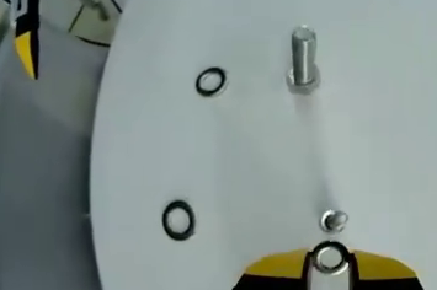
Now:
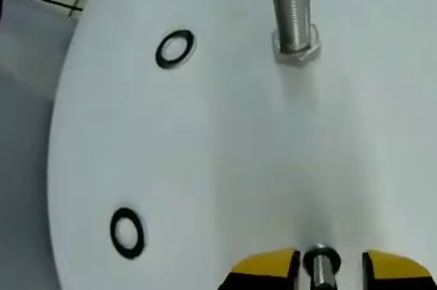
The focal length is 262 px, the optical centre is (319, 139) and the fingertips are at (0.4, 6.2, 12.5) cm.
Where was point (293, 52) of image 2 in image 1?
[303, 84]
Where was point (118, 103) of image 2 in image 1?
[164, 123]
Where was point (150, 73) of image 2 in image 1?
[190, 100]
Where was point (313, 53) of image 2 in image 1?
[317, 83]
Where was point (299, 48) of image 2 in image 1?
[307, 81]
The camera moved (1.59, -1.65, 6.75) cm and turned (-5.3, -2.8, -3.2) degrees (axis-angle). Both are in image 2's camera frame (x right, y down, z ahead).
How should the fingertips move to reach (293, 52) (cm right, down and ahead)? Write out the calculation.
Match in image 1: (303, 84)
Lens distortion: small
With the camera's turn undone = (303, 84) rotated by (5.3, 2.8, 3.2) degrees = (319, 58)
Disparity in x = 319 - 293 = 26 px
Pixels from centre = 319 - 319 = 0 px
Depth = (focal length × move right - pixels from centre × move ahead) / disparity = (262 × 1.59 - 0 × 6.75) / 26 = (416.58 - 0) / 26 = 416.58 / 26 = 16.0 cm
Right of the camera ≈ -1.7 cm
Down from the camera ≈ -5.6 cm
Offset = (right, down, depth) - fingertips = (-1.7, -5.6, 16.0) - (0.4, 6.2, 12.5) = (-2.1, -11.8, 3.5) cm
Between the fingers? no
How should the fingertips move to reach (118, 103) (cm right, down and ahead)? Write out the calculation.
Match in image 1: (164, 123)
Lens distortion: too large to triangulate
Depth ≈ 15.5 cm
Right of the camera ≈ -15.3 cm
Down from the camera ≈ -2.7 cm
Offset = (right, down, depth) - fingertips = (-15.3, -2.7, 15.5) - (0.4, 6.2, 12.5) = (-15.7, -8.9, 3.0) cm
Between the fingers? no
